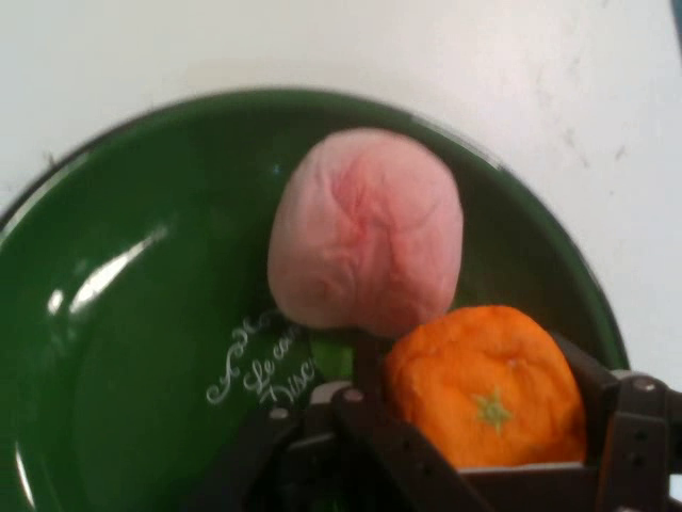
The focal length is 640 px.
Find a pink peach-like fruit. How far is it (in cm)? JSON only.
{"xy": [364, 228], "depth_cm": 19.5}
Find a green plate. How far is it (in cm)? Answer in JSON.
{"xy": [128, 351], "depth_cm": 22.9}
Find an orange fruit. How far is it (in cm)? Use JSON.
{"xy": [485, 390], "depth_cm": 14.8}
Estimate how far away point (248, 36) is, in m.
0.301
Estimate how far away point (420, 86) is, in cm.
30.0
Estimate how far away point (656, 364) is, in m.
0.253
